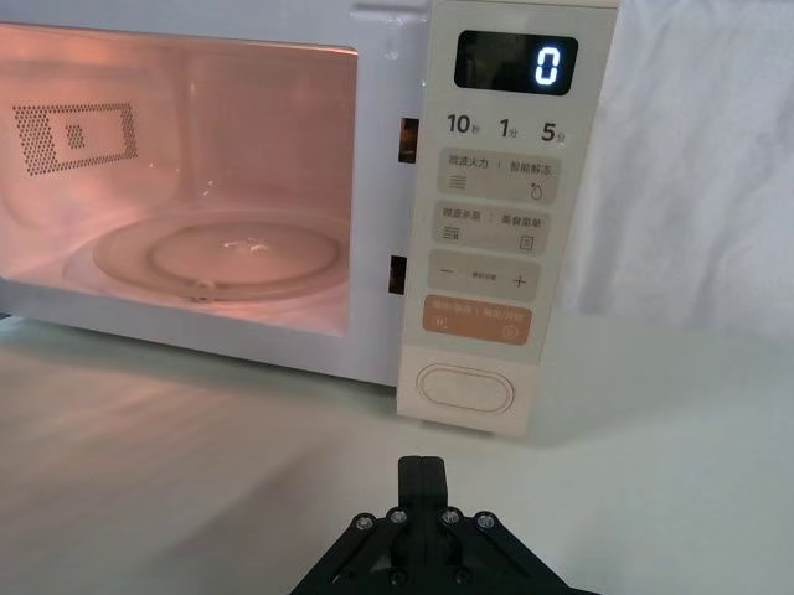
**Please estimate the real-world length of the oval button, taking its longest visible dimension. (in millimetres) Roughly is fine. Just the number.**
58

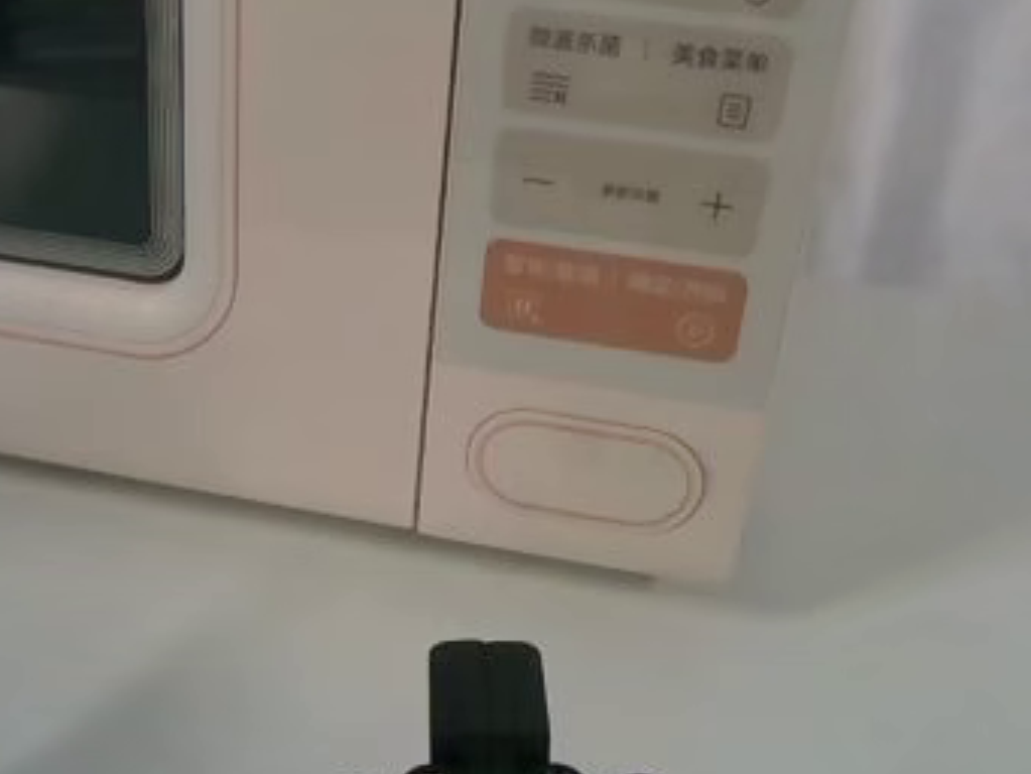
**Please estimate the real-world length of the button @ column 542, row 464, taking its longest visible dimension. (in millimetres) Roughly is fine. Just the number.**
56

